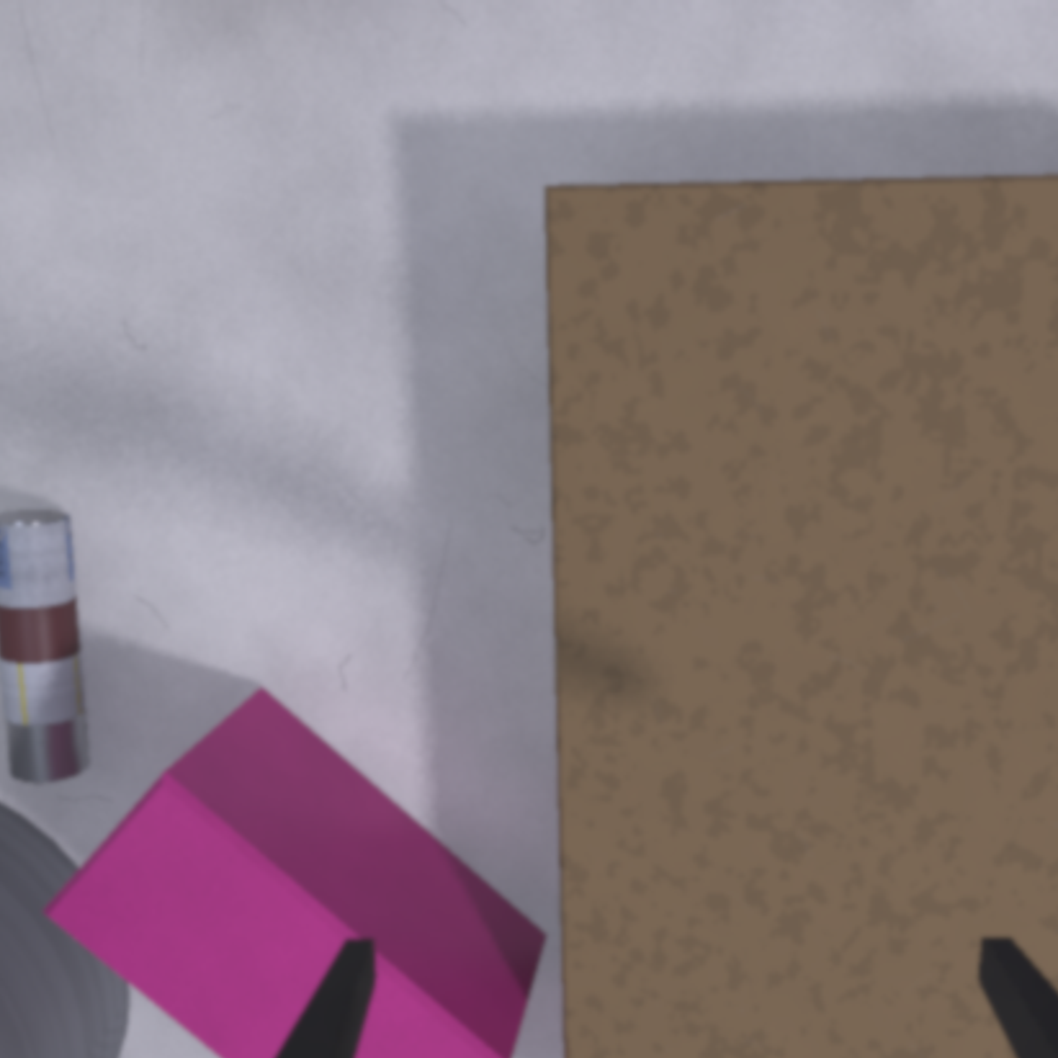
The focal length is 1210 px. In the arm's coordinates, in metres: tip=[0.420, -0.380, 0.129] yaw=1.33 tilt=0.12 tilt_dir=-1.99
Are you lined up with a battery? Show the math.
Battery: at (37, 644)
Spot straight below the gripper: (692, 779)
Error right in the picture ≈ -0.120 m
Error up in the picture ≈ 0.012 m
Picture right, in the arm's axes = (cos(yaw), sin(yaw)) = (cos(1.33), sin(1.33)) = (0.238, 0.971)
Picture up, in the arm's axes = (-sin(yaw), cos(yaw)) = (-0.971, 0.238)
Move = error right × picture right + error up × picture up = -0.120 × (0.238, 0.971) + 0.012 × (-0.971, 0.238) = (-0.040, -0.114) m
Goal = tip + move = (0.420, -0.380) + (-0.040, -0.114) = (0.380, -0.494) m
Distance to move = √((-0.040)² + (-0.114)²) = 0.121 m
Lined up (within 0.02 m)? 0.121 ≥ 0.02, so no
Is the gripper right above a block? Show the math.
Block: at (276, 904)
Spot straight below the gripper: (692, 779)
Error right in the picture ≈ -0.066 m
Error up in the picture ≈ -0.020 m
Picture right, in the arm's axes = (cos(yaw), sin(yaw)) = (cos(1.33), sin(1.33)) = (0.238, 0.971)
Picture up, in the arm's axes = (-sin(yaw), cos(yaw)) = (-0.971, 0.238)
Move = error right × picture right + error up × picture up = -0.066 × (0.238, 0.971) + (-0.020) × (-0.971, 0.238) = (0.004, -0.069) m
Goal = tip + move = (0.420, -0.380) + (0.004, -0.069) = (0.424, -0.449) m
Distance to move = √(0.004² + (-0.069)²) = 0.069 m
Lined up (within 0.02 m)? 0.069 ≥ 0.02, so no
